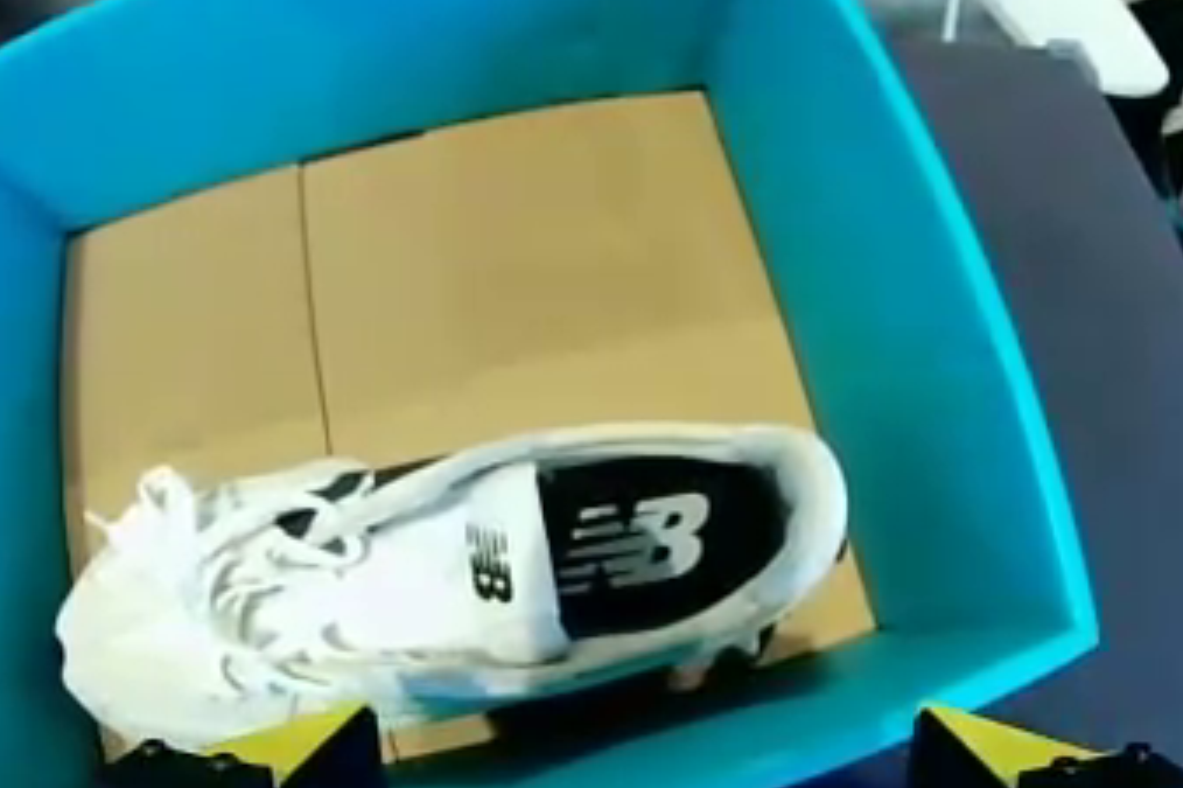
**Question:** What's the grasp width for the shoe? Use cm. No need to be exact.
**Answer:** 7 centimeters

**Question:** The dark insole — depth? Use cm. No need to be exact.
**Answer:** 26 centimeters

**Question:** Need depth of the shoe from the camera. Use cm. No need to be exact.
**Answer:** 19 centimeters

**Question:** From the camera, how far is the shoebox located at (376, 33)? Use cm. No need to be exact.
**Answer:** 26 centimeters

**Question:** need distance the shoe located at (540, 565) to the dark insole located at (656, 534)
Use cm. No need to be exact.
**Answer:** 8 centimeters

